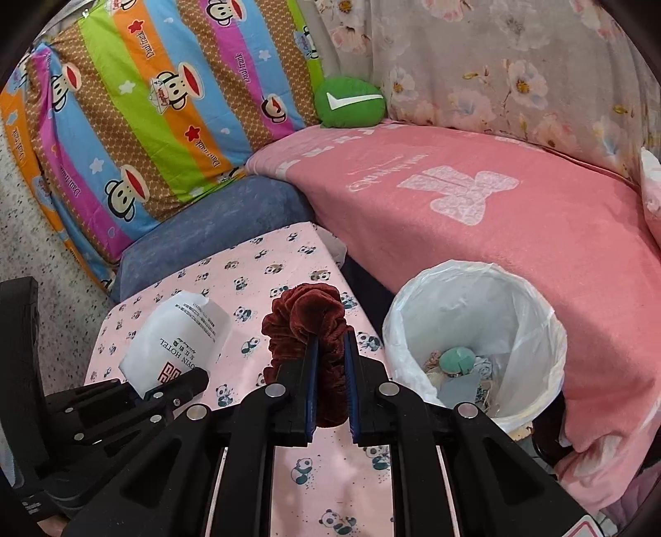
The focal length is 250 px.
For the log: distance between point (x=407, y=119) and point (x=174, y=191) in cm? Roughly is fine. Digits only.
111

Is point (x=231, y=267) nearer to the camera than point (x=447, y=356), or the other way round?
point (x=447, y=356)

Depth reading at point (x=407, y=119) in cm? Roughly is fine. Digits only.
102

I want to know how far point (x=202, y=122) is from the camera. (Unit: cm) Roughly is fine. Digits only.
79

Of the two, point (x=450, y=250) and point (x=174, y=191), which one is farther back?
point (x=174, y=191)

